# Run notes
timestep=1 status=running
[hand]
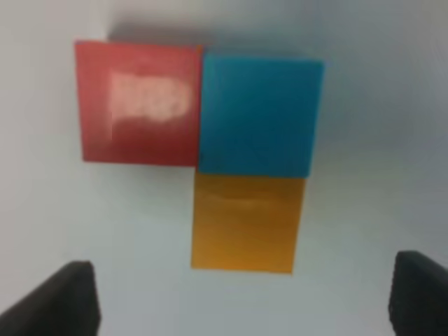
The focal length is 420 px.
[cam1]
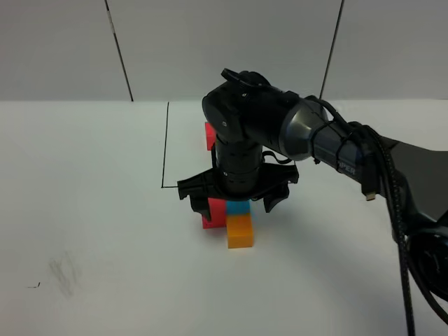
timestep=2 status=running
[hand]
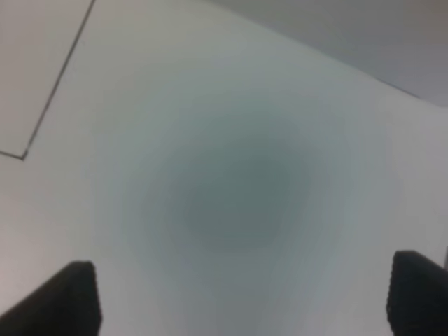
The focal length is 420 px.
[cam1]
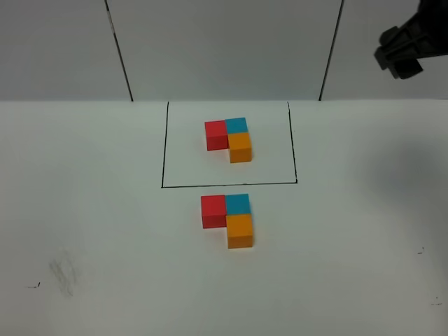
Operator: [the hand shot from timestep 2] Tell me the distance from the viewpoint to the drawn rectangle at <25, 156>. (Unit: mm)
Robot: 388 mm.
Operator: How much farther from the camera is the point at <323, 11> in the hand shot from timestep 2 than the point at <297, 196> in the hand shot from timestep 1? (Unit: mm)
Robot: 302 mm.
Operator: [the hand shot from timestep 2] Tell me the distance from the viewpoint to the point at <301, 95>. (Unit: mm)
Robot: 475 mm.
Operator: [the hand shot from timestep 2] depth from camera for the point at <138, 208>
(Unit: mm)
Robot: 409 mm.
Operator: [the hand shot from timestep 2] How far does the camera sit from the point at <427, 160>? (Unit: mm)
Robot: 509 mm.
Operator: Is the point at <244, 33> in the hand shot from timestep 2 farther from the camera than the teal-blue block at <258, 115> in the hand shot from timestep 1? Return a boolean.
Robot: True
